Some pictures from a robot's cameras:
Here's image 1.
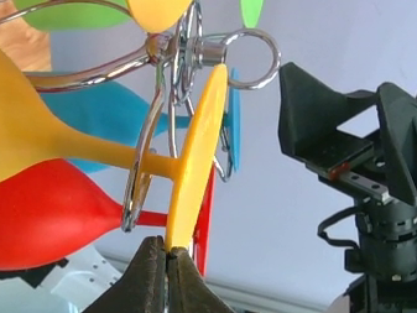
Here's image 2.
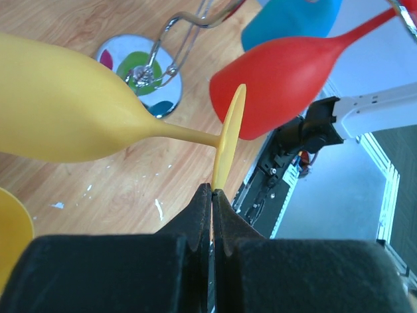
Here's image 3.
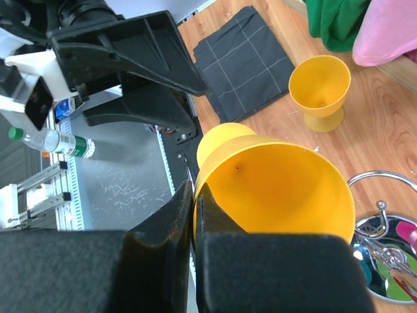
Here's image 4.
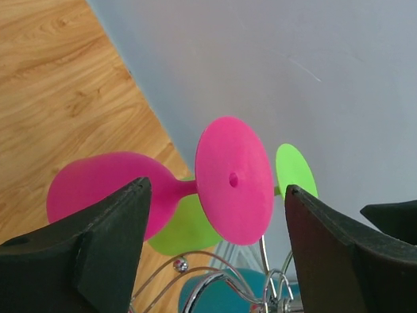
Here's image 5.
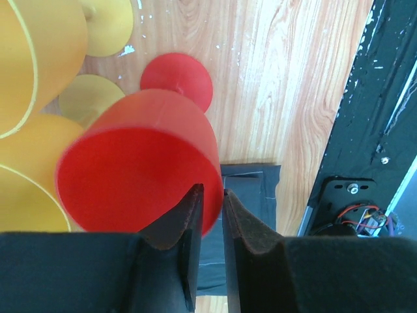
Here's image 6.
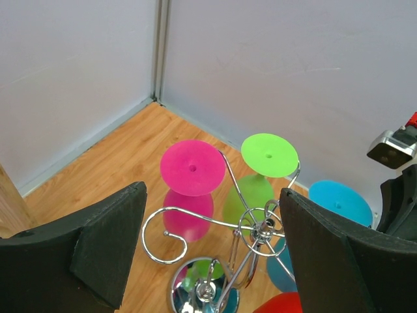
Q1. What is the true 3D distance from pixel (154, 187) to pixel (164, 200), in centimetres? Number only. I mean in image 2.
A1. 2.7

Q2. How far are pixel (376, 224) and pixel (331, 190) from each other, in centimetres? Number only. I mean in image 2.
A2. 25.0

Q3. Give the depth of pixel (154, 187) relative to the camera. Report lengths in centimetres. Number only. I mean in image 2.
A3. 40.6

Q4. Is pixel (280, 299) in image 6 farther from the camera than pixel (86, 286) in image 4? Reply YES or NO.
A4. YES

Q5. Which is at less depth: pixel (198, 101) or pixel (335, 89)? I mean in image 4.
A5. pixel (335, 89)

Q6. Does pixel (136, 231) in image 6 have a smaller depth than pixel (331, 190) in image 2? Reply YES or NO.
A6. YES

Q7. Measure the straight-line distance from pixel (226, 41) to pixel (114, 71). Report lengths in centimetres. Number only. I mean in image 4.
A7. 22.4

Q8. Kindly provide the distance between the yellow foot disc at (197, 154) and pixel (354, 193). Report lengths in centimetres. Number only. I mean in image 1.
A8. 26.1

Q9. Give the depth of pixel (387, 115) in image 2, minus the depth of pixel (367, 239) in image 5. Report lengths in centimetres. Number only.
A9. 35.9

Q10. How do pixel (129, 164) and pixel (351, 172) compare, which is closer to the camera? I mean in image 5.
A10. pixel (129, 164)

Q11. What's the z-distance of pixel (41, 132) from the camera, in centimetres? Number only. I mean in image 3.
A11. 67.4

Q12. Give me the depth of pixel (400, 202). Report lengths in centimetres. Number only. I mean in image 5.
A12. 35.8

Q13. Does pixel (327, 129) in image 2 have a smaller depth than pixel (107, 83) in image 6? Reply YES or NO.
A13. YES

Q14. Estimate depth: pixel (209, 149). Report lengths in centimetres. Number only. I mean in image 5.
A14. 13.4

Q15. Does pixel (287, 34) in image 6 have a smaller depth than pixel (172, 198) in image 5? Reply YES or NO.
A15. NO

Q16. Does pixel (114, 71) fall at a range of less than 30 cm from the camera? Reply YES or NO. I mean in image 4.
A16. NO

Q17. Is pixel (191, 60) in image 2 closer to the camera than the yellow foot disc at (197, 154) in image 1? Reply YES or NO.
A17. NO

